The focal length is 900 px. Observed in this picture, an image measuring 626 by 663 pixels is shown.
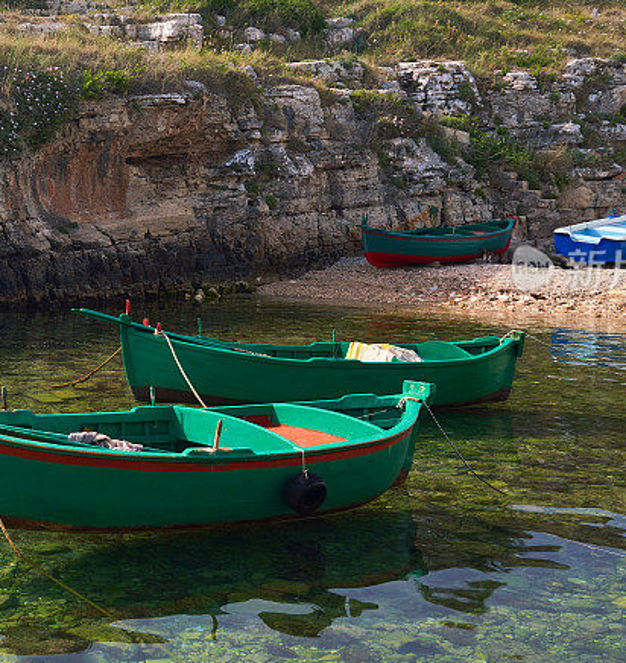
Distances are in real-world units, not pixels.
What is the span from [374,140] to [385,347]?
16.3m

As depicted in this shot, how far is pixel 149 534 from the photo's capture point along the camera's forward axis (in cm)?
754

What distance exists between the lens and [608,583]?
7.18 metres

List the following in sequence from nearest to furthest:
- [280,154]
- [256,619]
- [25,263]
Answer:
[256,619], [25,263], [280,154]

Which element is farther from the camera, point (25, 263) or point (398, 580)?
point (25, 263)

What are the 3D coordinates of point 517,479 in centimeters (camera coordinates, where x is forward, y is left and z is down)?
(979, -215, 155)

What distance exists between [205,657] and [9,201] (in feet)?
55.1

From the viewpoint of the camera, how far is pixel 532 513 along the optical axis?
28.7ft

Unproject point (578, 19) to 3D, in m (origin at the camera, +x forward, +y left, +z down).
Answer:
(39.39, -11.66, -13.77)

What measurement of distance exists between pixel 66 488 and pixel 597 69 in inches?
1194

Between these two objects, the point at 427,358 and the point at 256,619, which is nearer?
the point at 256,619

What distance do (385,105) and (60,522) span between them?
22980mm

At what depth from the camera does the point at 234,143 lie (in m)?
24.4

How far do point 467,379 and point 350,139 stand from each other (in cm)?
1595

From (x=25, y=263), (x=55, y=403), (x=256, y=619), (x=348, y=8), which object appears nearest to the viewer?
(x=256, y=619)

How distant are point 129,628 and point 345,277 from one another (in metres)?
18.9

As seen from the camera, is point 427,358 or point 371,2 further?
point 371,2

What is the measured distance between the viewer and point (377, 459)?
27.2 feet

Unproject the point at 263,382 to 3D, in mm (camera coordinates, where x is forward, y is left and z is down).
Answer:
(11378, 631, 634)

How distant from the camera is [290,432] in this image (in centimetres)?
941

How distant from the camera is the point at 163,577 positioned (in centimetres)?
719

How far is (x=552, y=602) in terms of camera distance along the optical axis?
22.4ft

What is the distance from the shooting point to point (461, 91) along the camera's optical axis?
98.2 ft
